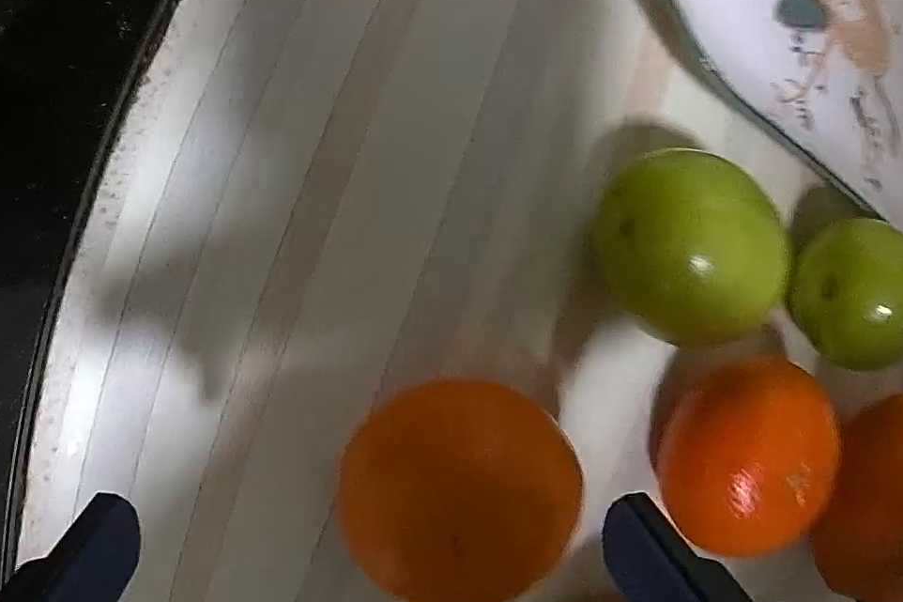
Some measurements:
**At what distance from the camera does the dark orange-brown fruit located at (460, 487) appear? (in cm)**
About 12.6 centimeters.

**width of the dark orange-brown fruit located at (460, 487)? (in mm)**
About 59 millimeters.

